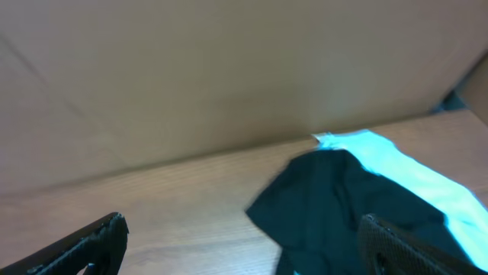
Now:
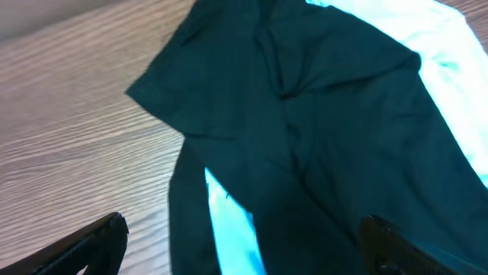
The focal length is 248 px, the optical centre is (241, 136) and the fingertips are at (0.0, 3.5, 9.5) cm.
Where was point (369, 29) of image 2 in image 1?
[408, 192]
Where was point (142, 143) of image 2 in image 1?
[249, 249]
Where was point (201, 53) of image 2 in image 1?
[297, 193]
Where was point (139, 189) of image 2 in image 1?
out of view
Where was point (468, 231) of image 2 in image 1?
out of view
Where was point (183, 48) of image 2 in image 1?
[284, 188]
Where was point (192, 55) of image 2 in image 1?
[290, 193]
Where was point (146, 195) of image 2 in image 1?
out of view
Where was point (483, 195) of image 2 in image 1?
out of view
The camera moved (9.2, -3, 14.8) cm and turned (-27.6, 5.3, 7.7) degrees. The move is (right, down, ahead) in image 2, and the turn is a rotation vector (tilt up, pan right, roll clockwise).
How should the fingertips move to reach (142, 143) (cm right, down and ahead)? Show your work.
In image 1: (249, 249)
Lens distortion: small
Without the rotation = (249, 249) rotated by (27.6, -5.3, -7.7) degrees = (232, 122)
Shift in x = 232 - 142 = 90 px
Pixels from centre = 232 - 241 = -9 px
Depth = (focal length · move right - pixels from centre · move ahead) / shift = (248 · 9.2 - (-9) · 14.8) / 90 = (2281.6 - (-133.2)) / 90 = 2414.8 / 90 = 26.8 cm
Right of the camera = (x - centre x) · depth / focal length = (142 - 241) · 26.8 / 248 = -10.7 cm
Down from the camera = (y - centre y) · depth / focal length = (143 - 136) · 26.8 / 248 = 0.8 cm
Offset = (right, down, depth) - fingertips = (-10.7, 0.8, 26.8) - (0.0, 3.5, 9.5) = (-10.7, -2.7, 17.3) cm
Would the fingertips close on that exact spot? no
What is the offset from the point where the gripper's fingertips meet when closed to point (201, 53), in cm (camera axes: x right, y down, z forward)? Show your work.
In image 1: (297, 193)
Lens distortion: small
Without the rotation = (297, 193) rotated by (27.6, -5.3, -7.7) degrees = (272, 65)
Shift in x = 272 - 201 = 71 px
Pixels from centre = 272 - 241 = 31 px
Depth = (focal length · move right - pixels from centre · move ahead) / shift = (248 · 9.2 - 31 · 14.8) / 71 = (2281.6 - 458.8) / 71 = 1822.8 / 71 = 25.7 cm
Right of the camera = (x - centre x) · depth / focal length = (201 - 241) · 25.7 / 248 = -4.1 cm
Down from the camera = (y - centre y) · depth / focal length = (53 - 136) · 25.7 / 248 = -8.6 cm
Offset = (right, down, depth) - fingertips = (-4.1, -8.6, 25.7) - (0.0, 3.5, 9.5) = (-4.1, -12.1, 16.2) cm
Would the fingertips close on that exact spot? no
